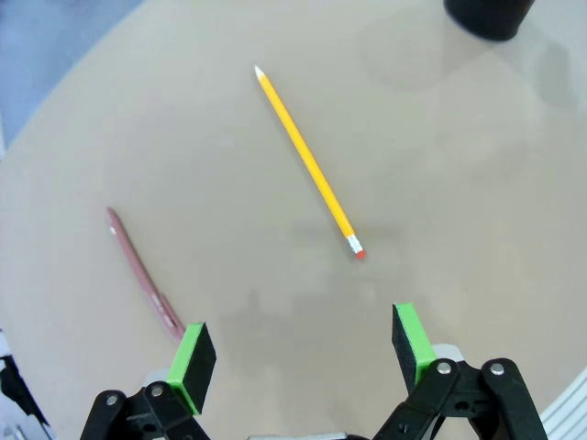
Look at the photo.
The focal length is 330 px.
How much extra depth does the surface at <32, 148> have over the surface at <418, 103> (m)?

0.069

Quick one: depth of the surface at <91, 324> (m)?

0.277

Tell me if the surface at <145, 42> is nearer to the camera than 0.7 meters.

Yes

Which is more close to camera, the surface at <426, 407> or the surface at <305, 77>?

surface at <426, 407>

